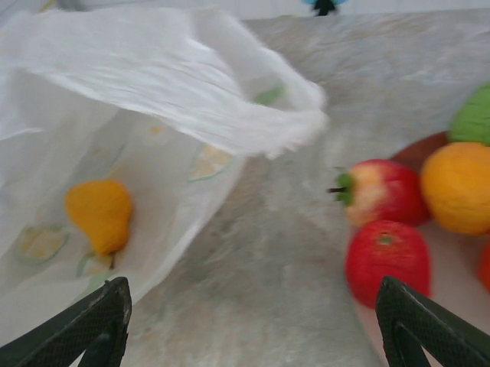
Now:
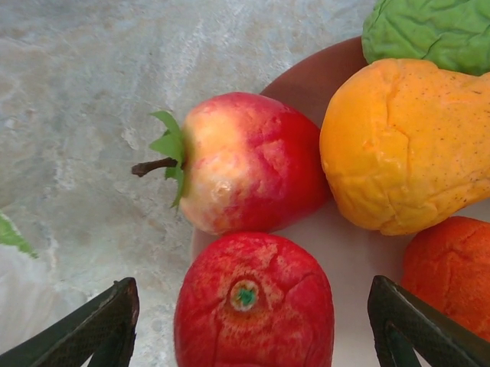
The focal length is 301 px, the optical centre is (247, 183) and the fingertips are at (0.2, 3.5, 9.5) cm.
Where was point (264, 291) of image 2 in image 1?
[394, 238]
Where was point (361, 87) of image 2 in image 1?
[442, 154]
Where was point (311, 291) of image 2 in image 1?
[417, 242]
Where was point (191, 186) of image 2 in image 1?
[354, 200]
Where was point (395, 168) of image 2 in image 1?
[460, 190]
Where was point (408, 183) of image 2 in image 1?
[468, 197]
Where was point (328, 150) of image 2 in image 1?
[424, 185]
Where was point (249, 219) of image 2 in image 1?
[384, 215]
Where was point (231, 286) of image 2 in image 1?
[378, 235]
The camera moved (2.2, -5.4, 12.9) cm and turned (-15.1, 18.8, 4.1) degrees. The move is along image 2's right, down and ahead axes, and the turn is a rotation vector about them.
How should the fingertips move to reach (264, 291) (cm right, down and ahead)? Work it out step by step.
In image 1: (394, 238)
Lens distortion: small
Corrected for the turn = (394, 238) rotated by (15.1, -18.8, -4.1) degrees = (285, 150)
Shift in y = 150 - 291 = -141 px
Pixels from centre = 150 - 183 = -33 px
Depth = (focal length * move down - pixels from centre * move ahead) / shift = (301 * (-5.4) - (-33) * 12.9) / (-141) = (-1625.4 - (-425.7)) / (-141) = -1199.7 / (-141) = 8.5 cm
Right of the camera = (x - centre x) * depth / focal length = (264 - 247) * 8.5 / 301 = 0.5 cm
Down from the camera = (y - centre y) * depth / focal length = (291 - 183) * 8.5 / 301 = 3.0 cm
Offset = (right, down, depth) - fingertips = (0.5, 3.0, 8.5) - (0.2, 3.5, 9.5) = (0.3, -0.5, -1.0) cm
Between the fingers? yes
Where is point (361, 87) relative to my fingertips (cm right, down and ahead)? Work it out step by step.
In image 1: (442, 154)
Lens distortion: small
Corrected for the turn = (442, 154) rotated by (15.1, -18.8, -4.1) degrees = (325, 70)
Shift in x = 325 - 361 = -36 px
Pixels from centre = 325 - 247 = 78 px
Depth = (focal length * move right - pixels from centre * move ahead) / shift = (301 * 2.2 - 78 * 12.9) / (-36) = (662.2 - 1006.2) / (-36) = -344 / (-36) = 9.6 cm
Right of the camera = (x - centre x) * depth / focal length = (361 - 247) * 9.6 / 301 = 3.6 cm
Down from the camera = (y - centre y) * depth / focal length = (87 - 183) * 9.6 / 301 = -3.1 cm
Offset = (right, down, depth) - fingertips = (3.6, -3.1, 9.6) - (0.2, 3.5, 9.5) = (3.4, -6.6, 0.1) cm
Between the fingers? no
